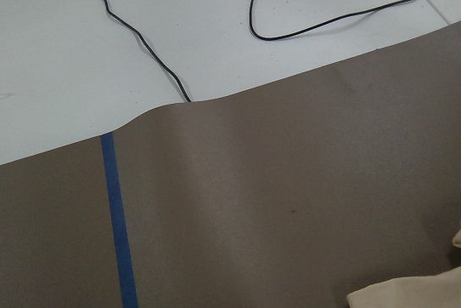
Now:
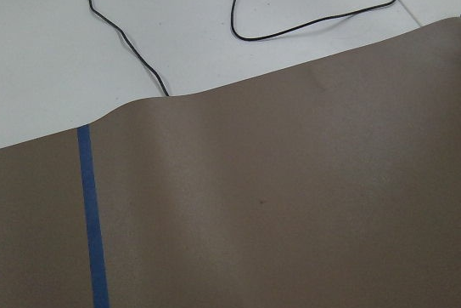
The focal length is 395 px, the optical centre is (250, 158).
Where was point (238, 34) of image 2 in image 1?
[258, 34]
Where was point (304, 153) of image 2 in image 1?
[335, 159]
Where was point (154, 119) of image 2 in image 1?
[179, 125]
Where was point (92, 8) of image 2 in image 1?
[108, 11]
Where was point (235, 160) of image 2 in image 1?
[263, 167]
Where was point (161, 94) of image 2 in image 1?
[182, 98]
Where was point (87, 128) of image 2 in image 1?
[111, 135]
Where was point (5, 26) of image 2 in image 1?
[22, 31]
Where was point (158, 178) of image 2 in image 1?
[185, 186]
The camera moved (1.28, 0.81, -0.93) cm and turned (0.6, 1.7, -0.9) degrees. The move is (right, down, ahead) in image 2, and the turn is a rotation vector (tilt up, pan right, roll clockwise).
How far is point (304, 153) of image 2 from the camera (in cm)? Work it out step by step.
In image 1: (335, 159)
Lens distortion: small
Corrected for the turn = (335, 159) rotated by (-0.6, -1.7, 0.9) degrees = (323, 164)
Disparity in x = 323 - 304 = 19 px
Pixels from centre = 323 - 250 = 73 px
Depth = (focal length * move right - pixels from centre * move ahead) / disparity = (395 * 1.28 - 73 * (-0.93)) / 19 = (505.6 - (-67.89)) / 19 = 573.49 / 19 = 30.2 cm
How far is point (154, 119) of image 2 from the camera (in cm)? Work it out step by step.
In image 1: (179, 125)
Lens distortion: small
Corrected for the turn = (179, 125) rotated by (-0.6, -1.7, 0.9) degrees = (167, 128)
Disparity in x = 167 - 154 = 13 px
Pixels from centre = 167 - 250 = -83 px
Depth = (focal length * move right - pixels from centre * move ahead) / disparity = (395 * 1.28 - (-83) * (-0.93)) / 13 = (505.6 - 77.19) / 13 = 428.41 / 13 = 33.0 cm
